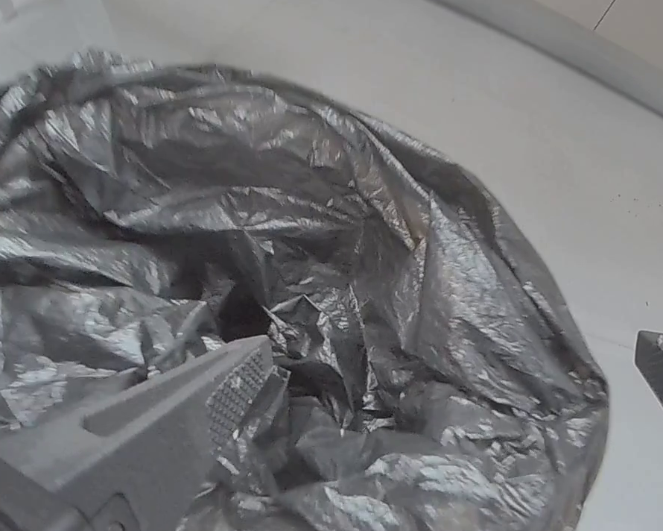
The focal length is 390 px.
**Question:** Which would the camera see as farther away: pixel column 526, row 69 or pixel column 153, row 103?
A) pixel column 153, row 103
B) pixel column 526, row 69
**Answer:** B

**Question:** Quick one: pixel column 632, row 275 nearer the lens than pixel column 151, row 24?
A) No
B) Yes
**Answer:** B

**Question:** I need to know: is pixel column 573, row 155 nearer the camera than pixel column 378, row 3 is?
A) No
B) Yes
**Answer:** B

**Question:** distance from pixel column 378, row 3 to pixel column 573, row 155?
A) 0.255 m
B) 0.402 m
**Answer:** B

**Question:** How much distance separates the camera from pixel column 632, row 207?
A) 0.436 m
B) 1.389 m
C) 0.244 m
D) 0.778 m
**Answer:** A

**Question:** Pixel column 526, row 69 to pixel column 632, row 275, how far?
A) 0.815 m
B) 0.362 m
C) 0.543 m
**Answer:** B

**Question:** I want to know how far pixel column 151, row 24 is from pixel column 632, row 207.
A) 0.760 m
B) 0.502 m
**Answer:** A

